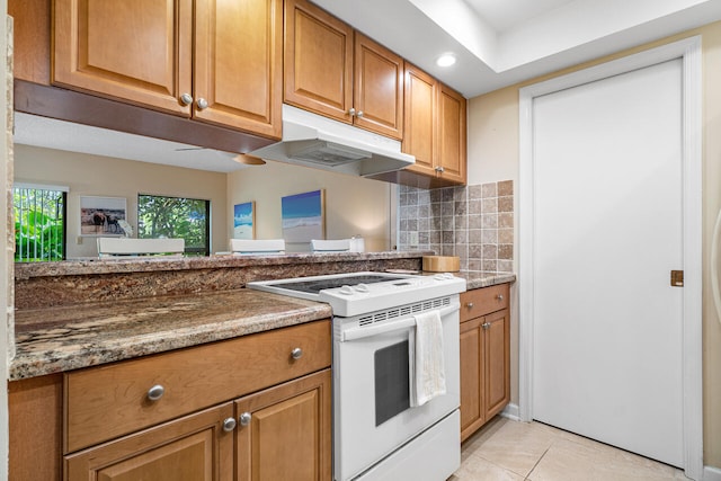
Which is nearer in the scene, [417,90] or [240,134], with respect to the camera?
[240,134]

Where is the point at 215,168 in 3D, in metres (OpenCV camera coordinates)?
(-0.92, -0.46, 2.21)

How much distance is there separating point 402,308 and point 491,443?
4.02 ft

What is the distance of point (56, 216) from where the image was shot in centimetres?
175

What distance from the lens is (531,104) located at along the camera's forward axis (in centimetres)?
222

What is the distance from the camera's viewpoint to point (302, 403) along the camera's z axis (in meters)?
1.04

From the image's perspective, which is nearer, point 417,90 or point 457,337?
point 457,337

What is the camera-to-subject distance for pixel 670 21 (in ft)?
5.31

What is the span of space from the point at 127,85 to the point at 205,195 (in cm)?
125

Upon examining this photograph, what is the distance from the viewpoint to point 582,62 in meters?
1.99

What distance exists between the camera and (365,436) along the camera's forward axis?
117 cm

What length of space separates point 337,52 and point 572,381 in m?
2.23

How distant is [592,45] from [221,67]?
6.06 ft

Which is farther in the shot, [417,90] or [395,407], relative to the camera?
[417,90]

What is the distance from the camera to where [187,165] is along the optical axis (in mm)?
2055

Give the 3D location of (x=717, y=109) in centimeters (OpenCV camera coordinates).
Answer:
(166, -61, 161)

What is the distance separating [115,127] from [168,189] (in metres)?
0.90

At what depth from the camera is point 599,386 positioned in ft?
6.44

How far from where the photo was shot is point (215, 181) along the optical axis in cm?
224

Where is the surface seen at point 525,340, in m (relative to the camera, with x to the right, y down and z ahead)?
(1.05, 0.64, 2.20)

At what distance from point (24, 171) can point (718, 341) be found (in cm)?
348

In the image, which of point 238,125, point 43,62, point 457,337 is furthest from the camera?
point 457,337

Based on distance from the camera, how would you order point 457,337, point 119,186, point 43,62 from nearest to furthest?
point 43,62
point 457,337
point 119,186
